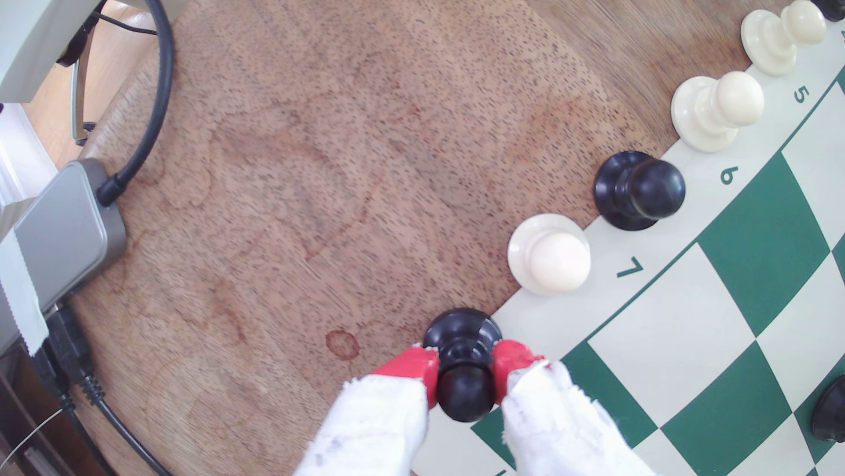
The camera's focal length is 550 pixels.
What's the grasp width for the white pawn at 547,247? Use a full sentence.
In reality, the white pawn at 547,247 is 1.8 centimeters wide.
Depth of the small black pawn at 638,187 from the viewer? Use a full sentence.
As far as I can tell, the small black pawn at 638,187 is 9.4 centimeters from the camera.
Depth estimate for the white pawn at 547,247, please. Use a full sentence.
The distance between the lens and the white pawn at 547,247 is 11.5 centimeters.
